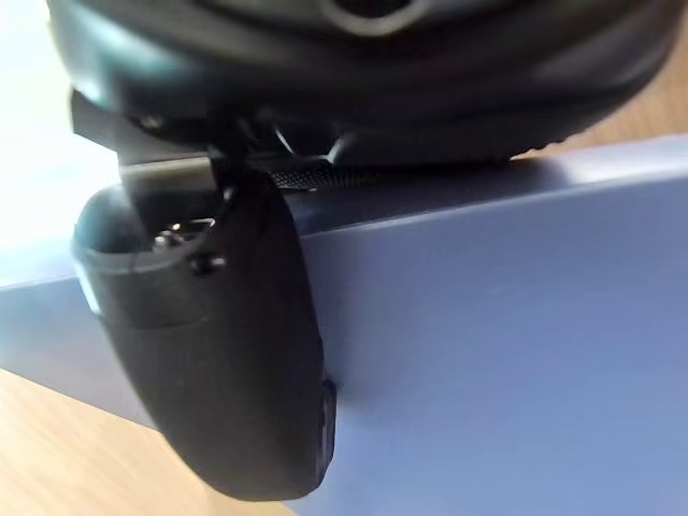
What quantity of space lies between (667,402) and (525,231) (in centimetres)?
7.9

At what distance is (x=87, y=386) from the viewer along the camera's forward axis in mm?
125

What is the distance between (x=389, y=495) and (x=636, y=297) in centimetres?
11.5

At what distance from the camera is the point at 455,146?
61mm

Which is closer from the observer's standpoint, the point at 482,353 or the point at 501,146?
the point at 501,146

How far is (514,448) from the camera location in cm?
11.0

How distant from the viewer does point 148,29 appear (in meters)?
0.04

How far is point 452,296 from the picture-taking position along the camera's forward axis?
0.265 feet

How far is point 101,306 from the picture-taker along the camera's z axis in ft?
0.16

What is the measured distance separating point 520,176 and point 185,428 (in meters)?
0.09

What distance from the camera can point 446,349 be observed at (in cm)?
8.9

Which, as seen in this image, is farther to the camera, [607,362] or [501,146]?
[607,362]

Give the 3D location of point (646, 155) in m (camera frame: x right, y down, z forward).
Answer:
(0.066, -0.024, 0.071)

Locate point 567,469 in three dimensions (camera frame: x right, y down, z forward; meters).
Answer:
(0.077, 0.074, 0.114)

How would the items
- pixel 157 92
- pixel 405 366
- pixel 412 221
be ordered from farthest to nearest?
1. pixel 405 366
2. pixel 412 221
3. pixel 157 92

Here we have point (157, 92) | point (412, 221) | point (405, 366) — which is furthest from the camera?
point (405, 366)

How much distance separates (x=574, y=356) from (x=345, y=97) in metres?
0.09

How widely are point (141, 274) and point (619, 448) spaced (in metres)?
0.15

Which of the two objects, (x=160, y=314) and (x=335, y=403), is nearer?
(x=160, y=314)

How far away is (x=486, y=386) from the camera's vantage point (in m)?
0.10

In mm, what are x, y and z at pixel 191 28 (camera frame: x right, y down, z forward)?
(-18, -27, 37)

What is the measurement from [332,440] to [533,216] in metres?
0.08

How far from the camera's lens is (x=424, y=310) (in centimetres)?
8.3
